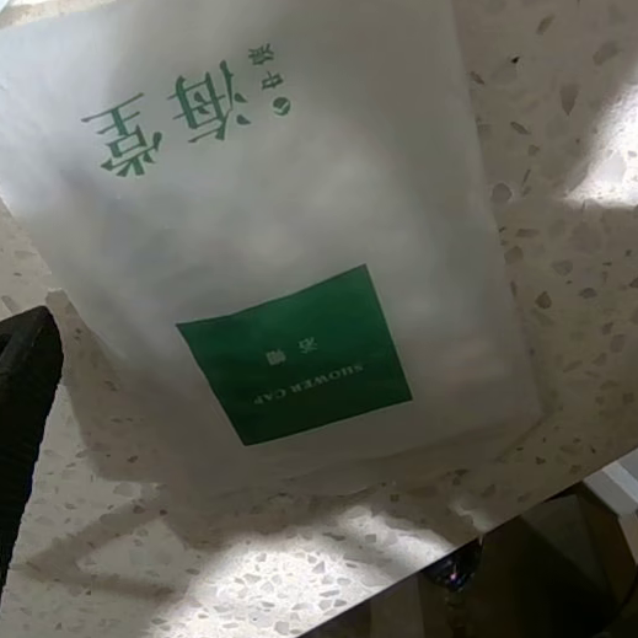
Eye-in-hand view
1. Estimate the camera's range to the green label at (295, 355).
Around 12.3 cm.
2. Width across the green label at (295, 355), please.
Around 2.9 cm.
